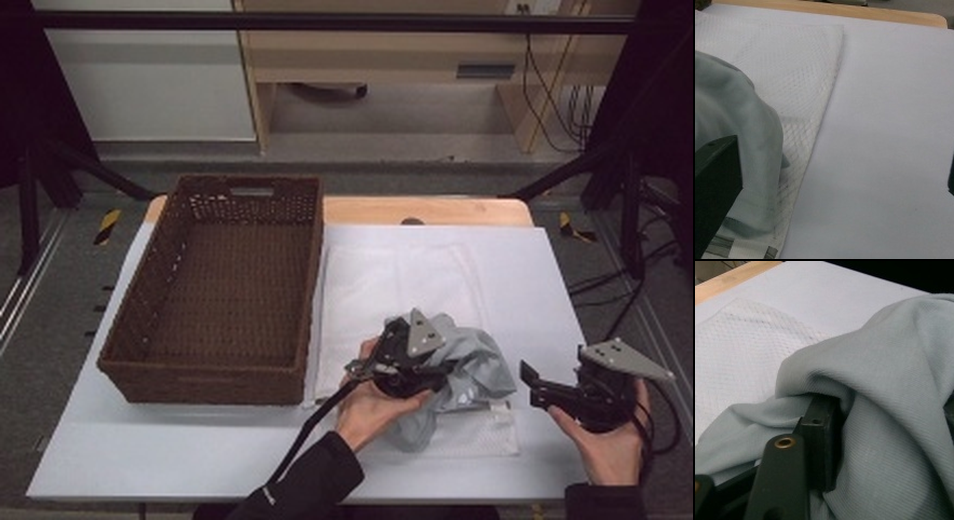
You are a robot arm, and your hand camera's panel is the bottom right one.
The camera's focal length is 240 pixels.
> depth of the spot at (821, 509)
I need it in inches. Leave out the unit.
3.4
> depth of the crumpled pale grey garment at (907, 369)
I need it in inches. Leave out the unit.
2.9
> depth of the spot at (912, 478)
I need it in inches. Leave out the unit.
2.8
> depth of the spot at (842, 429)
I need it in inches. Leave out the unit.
3.5
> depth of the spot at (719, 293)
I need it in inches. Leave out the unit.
14.1
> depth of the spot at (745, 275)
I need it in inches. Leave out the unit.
16.6
